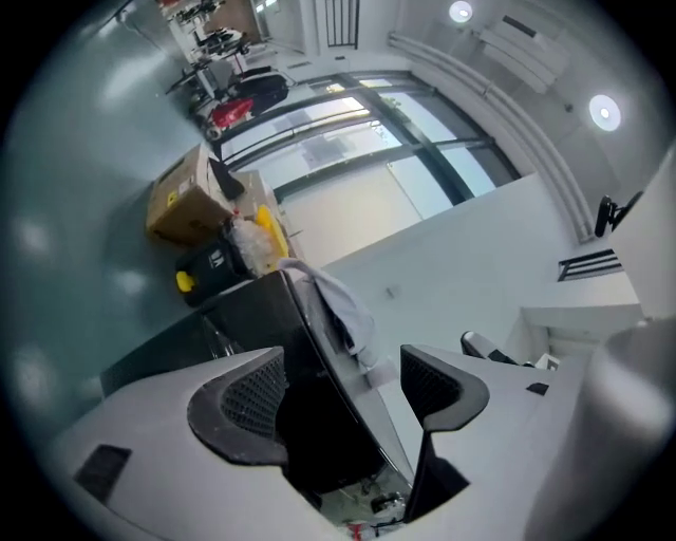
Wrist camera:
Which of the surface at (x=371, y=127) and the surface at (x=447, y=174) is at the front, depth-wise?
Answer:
the surface at (x=447, y=174)
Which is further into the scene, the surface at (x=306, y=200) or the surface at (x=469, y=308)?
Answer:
the surface at (x=306, y=200)
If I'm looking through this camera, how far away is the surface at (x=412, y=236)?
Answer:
approx. 3.7 feet
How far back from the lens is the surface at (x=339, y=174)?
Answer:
approx. 5.2 feet
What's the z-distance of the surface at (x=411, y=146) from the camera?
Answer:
approx. 5.2 feet
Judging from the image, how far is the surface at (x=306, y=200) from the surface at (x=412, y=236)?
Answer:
approx. 3.5 feet
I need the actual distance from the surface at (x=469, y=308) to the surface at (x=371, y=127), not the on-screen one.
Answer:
approx. 7.8 feet
